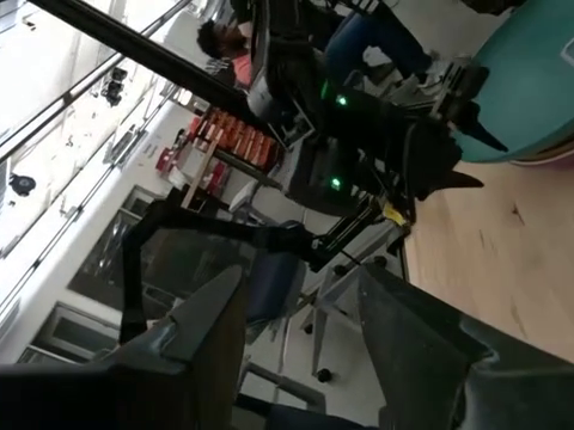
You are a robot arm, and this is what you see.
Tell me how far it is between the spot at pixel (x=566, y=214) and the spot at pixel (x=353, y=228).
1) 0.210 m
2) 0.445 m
2

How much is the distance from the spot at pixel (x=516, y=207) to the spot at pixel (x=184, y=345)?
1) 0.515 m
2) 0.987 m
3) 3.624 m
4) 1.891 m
1

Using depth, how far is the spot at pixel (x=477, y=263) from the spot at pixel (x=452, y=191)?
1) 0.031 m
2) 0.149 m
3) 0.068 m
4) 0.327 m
2

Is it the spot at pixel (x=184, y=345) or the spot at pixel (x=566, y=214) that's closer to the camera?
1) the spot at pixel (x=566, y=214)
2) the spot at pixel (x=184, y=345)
2

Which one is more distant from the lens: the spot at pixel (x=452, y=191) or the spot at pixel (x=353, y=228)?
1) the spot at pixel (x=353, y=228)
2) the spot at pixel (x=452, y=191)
1

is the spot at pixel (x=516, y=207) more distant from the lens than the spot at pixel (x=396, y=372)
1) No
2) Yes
2

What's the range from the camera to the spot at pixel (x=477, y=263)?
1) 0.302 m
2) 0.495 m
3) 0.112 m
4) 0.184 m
2

